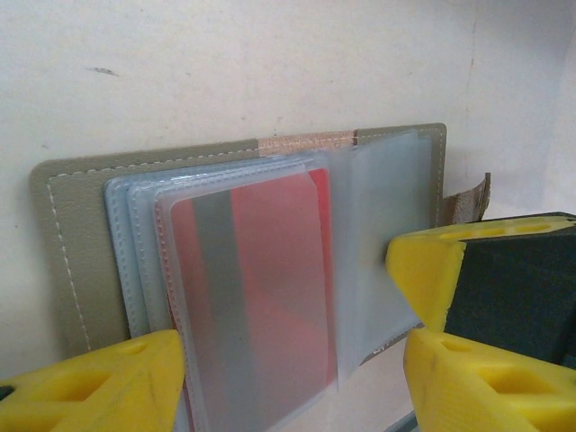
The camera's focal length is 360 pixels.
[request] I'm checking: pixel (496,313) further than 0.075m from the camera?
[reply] yep
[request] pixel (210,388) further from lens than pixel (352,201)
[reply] nope
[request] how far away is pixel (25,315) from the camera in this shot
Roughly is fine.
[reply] 0.08m
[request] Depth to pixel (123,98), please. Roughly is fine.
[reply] 0.09m
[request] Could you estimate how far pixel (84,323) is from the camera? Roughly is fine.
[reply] 0.09m
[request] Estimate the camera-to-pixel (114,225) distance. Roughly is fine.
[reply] 0.09m
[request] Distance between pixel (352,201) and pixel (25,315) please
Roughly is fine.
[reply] 0.11m
